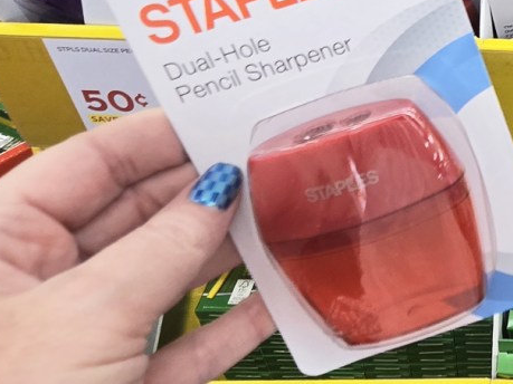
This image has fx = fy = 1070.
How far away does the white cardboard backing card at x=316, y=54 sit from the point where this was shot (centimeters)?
About 29.0 cm from the camera.
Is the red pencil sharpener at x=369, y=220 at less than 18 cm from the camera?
No
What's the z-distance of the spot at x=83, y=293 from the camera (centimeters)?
The depth is 27.1 cm.
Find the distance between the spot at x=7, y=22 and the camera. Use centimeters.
Its depth is about 34.5 cm.
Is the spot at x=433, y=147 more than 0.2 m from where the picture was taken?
Yes
